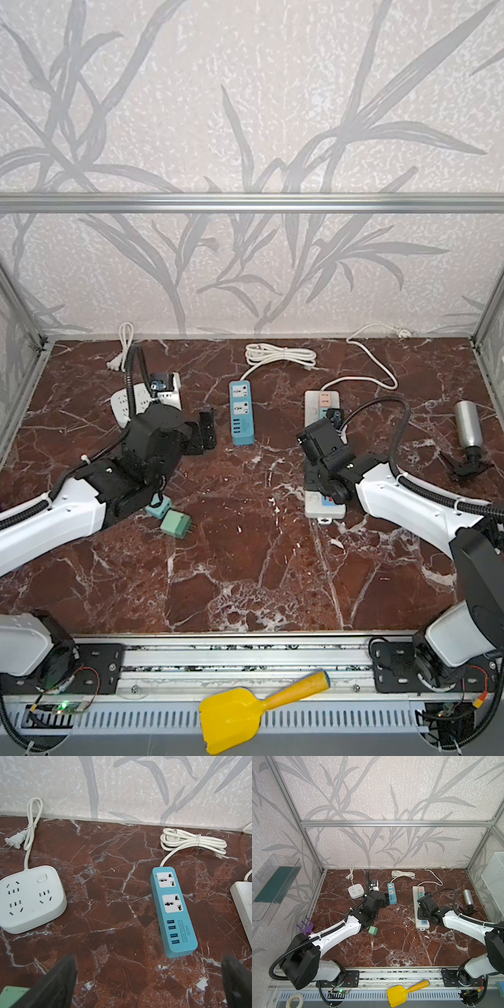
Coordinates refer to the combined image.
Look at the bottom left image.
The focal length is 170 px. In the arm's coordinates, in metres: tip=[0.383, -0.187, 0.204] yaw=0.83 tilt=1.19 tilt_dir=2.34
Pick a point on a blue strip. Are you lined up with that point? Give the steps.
Blue strip: at (173, 916)
Spot straight below the gripper: (126, 1003)
Error right in the picture ≈ 0.072 m
Error up in the picture ≈ 0.111 m
Picture right, in the arm's axes = (cos(yaw), sin(yaw)) = (cos(0.83), sin(0.83)) = (0.675, 0.738)
Picture up, in the arm's axes = (-sin(yaw), cos(yaw)) = (-0.738, 0.675)
Move = error right × picture right + error up × picture up = 0.072 × (0.675, 0.738) + 0.111 × (-0.738, 0.675) = (-0.033, 0.128) m
Target = tip + move = (0.383, -0.187) + (-0.033, 0.128) = (0.350, -0.059) m
Distance to move = √((-0.033)² + 0.128²) = 0.132 m
Lined up (within 0.02 m)? 0.132 ≥ 0.02, so no
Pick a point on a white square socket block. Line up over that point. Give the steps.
White square socket block: at (29, 898)
Spot straight below the gripper: (126, 1003)
Error right in the picture ≈ -0.171 m
Error up in the picture ≈ 0.127 m
Picture right, in the arm's axes = (cos(yaw), sin(yaw)) = (cos(0.83), sin(0.83)) = (0.675, 0.738)
Picture up, in the arm's axes = (-sin(yaw), cos(yaw)) = (-0.738, 0.675)
Move = error right × picture right + error up × picture up = -0.171 × (0.675, 0.738) + 0.127 × (-0.738, 0.675) = (-0.209, -0.040) m
Target = tip + move = (0.383, -0.187) + (-0.209, -0.040) = (0.174, -0.227) m
Distance to move = √((-0.209)² + (-0.040)²) = 0.213 m
Lined up already (within 0.02 m)? 0.213 ≥ 0.02, so no
